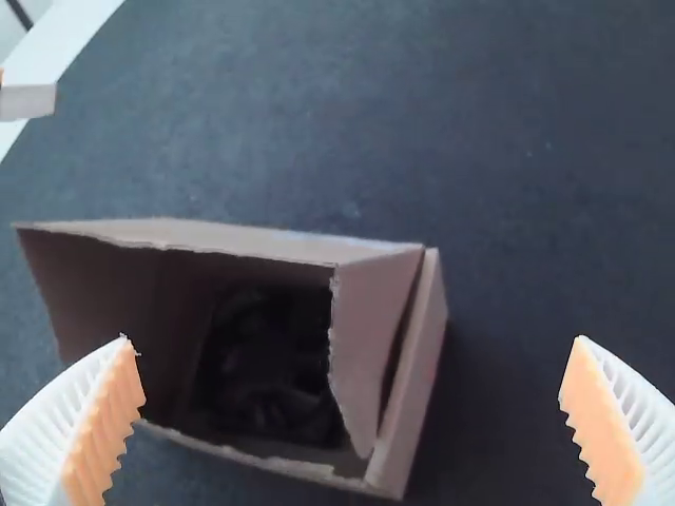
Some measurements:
the fan near column 268, row 358/the box near column 402, row 422 farther from lens = the fan
more remote of the point at column 394, row 473 and the point at column 195, row 393 = the point at column 195, row 393
deeper of the point at column 437, row 281 and the point at column 328, row 146 = the point at column 328, row 146
